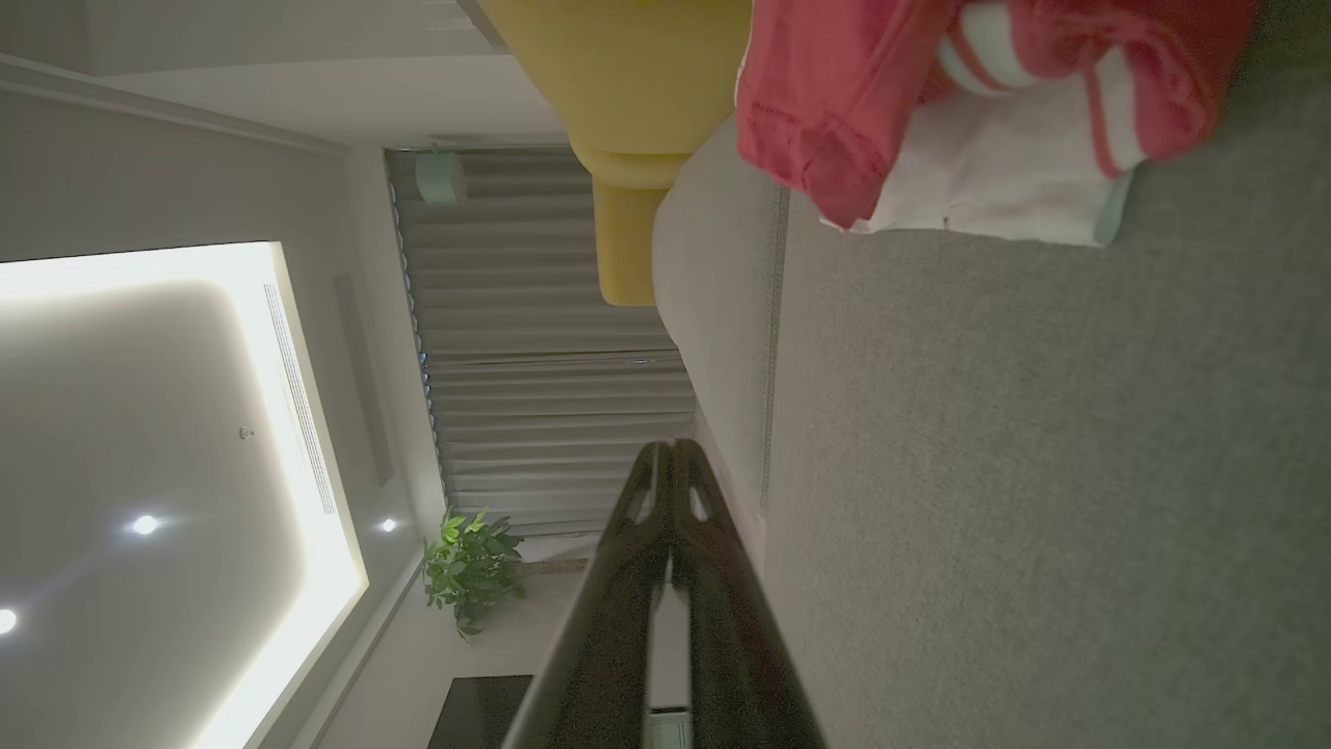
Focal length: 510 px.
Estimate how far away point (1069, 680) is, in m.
0.133
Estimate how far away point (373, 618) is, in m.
3.444
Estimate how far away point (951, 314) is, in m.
0.175
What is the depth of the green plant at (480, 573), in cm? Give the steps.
Actual size ~ 58.5 cm
Edge pixels: (423, 577), (514, 571)
Size in the image = sqrt((514 - 423)**2 + (577 - 571)**2) = 91 px
Depth = focal length * actual size / size in the image = 510 * 58.5 / 91 = 327.9 cm
